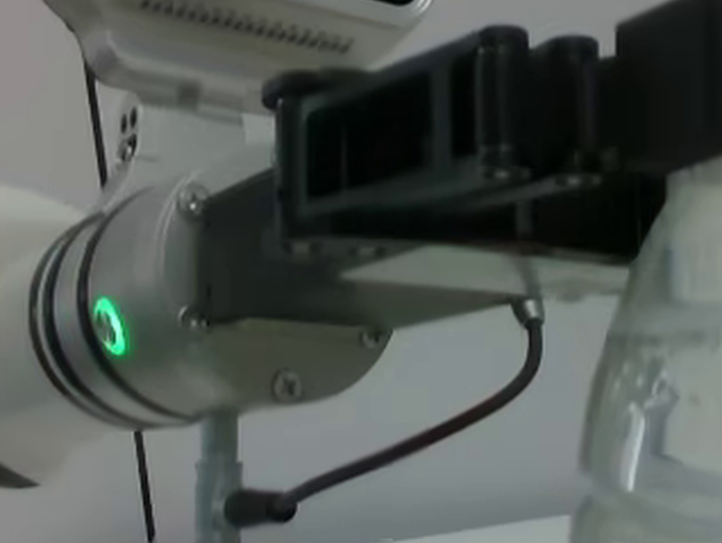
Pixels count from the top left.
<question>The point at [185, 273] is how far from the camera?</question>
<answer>Seen from the camera, the point at [185, 273] lies at a depth of 254 millimeters.</answer>
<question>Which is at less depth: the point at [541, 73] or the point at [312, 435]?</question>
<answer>Out of the point at [541, 73] and the point at [312, 435], closest to the camera is the point at [541, 73].</answer>
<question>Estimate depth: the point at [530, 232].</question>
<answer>The z-distance from the camera to the point at [530, 232] is 166 millimeters.</answer>
